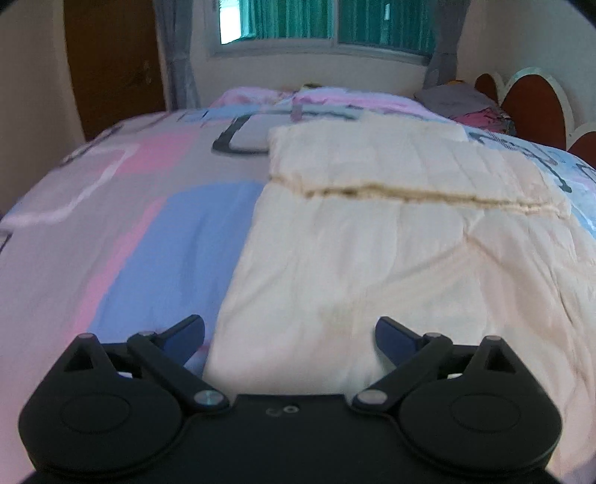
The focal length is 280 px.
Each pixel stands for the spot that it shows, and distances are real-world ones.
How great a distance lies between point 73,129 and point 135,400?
2404mm

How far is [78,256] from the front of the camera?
0.22 m

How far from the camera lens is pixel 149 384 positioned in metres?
0.06

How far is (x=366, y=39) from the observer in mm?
1427

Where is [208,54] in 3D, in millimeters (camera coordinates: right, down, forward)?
(-567, -1312, 1405)

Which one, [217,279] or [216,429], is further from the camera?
[217,279]

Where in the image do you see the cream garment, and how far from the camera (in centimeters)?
(391,238), 21.8 centimeters

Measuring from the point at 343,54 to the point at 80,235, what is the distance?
1.90m

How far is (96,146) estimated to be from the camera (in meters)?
0.44

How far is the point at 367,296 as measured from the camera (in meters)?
0.18

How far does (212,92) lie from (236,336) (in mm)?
1897

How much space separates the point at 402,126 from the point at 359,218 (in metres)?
0.31

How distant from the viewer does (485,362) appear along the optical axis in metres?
0.07

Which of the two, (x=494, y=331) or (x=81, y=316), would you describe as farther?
(x=81, y=316)

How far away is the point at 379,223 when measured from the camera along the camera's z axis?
0.23m

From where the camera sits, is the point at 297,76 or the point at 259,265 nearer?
the point at 259,265

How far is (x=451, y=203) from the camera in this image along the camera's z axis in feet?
0.86

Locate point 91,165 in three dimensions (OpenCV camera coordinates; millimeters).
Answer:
(-353, -156, 370)
